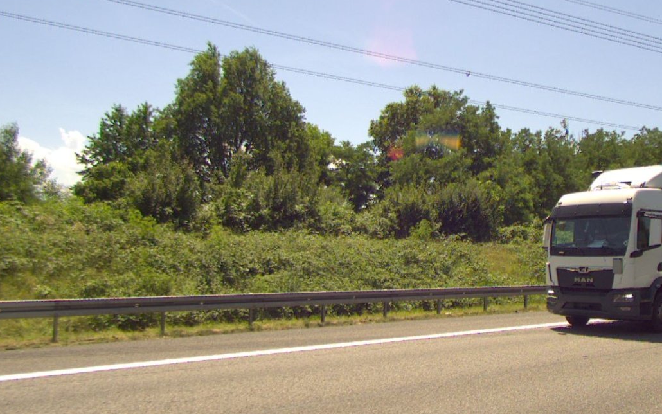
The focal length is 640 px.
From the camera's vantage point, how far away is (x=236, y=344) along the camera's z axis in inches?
433

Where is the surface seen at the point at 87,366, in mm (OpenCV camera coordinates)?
(-3458, 2203, 9401)

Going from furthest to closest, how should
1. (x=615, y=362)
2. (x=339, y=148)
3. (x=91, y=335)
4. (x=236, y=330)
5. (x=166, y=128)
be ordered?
(x=339, y=148), (x=166, y=128), (x=236, y=330), (x=91, y=335), (x=615, y=362)

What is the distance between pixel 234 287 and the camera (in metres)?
17.1

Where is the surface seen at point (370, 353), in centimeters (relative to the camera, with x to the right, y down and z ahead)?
(63, 222, 995)

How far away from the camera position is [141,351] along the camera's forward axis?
10.4 m

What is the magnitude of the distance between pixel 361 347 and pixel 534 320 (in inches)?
245

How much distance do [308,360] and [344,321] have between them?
5877mm

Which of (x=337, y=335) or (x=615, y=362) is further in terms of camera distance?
(x=337, y=335)

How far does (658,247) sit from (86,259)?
13779mm

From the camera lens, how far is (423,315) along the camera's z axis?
16.6 metres

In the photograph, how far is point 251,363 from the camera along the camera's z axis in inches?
356

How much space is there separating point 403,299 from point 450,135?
1538 inches

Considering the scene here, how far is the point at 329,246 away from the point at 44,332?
32.7 ft

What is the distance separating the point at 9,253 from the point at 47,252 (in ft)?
3.34

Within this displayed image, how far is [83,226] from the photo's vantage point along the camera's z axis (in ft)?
58.2

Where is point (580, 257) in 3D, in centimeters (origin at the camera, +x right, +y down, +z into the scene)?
(557, 107, 1372)

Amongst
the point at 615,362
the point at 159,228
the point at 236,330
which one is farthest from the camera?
the point at 159,228

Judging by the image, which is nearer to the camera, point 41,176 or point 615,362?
point 615,362

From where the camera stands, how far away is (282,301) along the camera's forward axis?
14.7 meters

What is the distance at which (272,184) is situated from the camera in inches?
1043

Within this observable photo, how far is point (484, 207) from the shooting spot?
3272 centimetres

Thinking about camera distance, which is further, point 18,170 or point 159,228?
point 18,170
